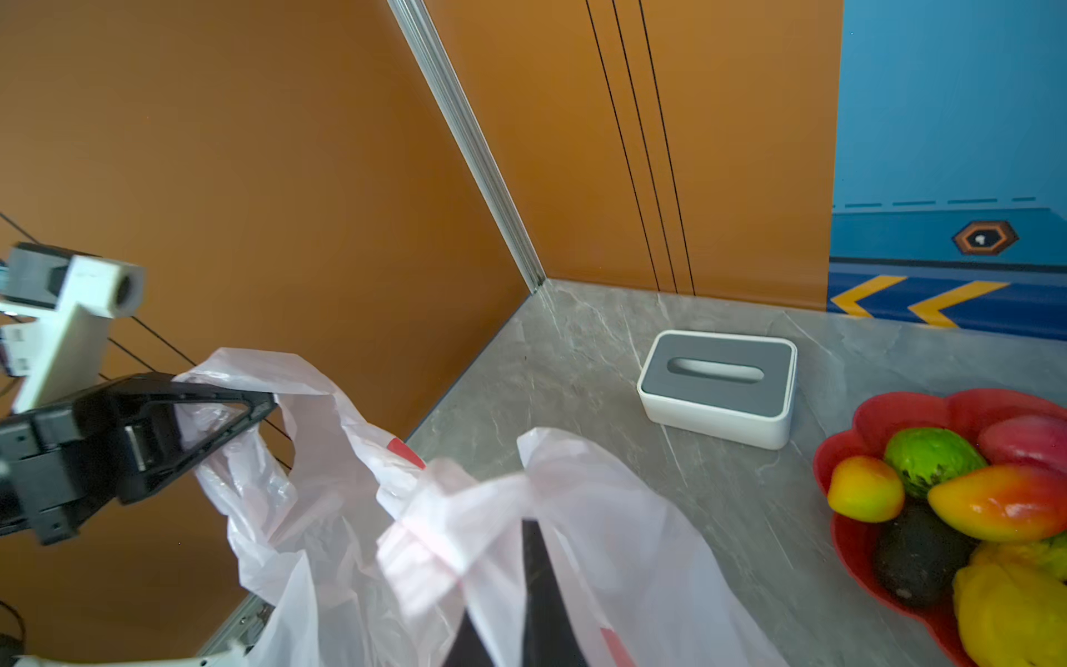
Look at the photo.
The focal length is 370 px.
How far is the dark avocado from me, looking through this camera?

The depth is 30.7cm.

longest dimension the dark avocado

Estimated 7.5cm.

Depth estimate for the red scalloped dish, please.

The camera is 34.6cm from the red scalloped dish.

